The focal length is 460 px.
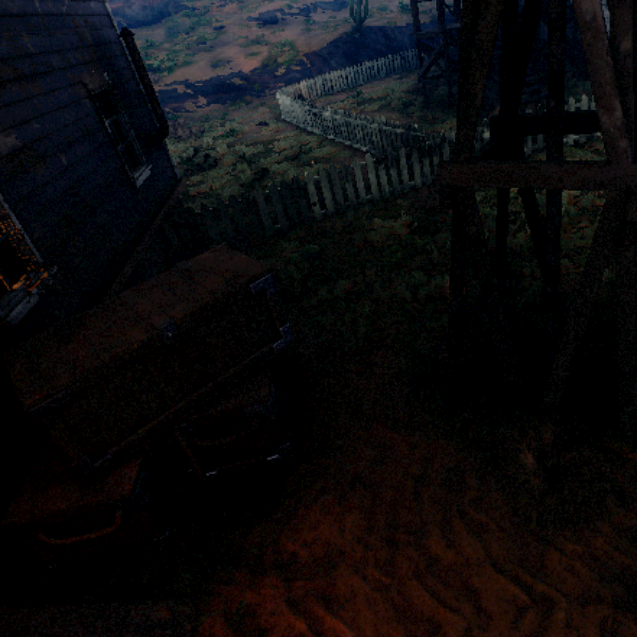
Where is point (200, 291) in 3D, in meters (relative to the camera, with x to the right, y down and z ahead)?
(-1.00, -0.27, 4.20)

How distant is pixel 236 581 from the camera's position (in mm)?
3562

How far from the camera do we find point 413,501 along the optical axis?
3710 millimetres

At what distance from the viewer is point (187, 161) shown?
51.4ft

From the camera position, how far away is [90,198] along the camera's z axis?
6548 mm

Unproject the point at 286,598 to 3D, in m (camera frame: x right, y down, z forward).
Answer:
(-0.18, 1.84, 3.33)

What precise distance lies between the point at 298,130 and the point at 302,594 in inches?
609

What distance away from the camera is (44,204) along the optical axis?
5531 millimetres

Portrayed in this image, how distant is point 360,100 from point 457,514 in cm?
1856

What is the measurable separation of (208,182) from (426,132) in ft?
21.1

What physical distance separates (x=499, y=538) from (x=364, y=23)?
30.2 m

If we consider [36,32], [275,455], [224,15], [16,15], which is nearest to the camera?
[275,455]

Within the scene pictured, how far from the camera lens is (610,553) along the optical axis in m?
3.23

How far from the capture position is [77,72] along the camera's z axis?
6.88 metres

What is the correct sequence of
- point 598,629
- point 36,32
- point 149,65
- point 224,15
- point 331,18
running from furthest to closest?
1. point 224,15
2. point 331,18
3. point 149,65
4. point 36,32
5. point 598,629

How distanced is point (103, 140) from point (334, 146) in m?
7.80

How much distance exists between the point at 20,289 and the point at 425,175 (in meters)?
7.39

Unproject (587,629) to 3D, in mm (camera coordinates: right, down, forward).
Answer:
(1733, 1961, 2966)

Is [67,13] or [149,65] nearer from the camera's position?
[67,13]

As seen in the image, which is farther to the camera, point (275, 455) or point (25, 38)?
point (25, 38)

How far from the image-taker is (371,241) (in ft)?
27.0

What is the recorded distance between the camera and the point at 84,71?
7.09 meters
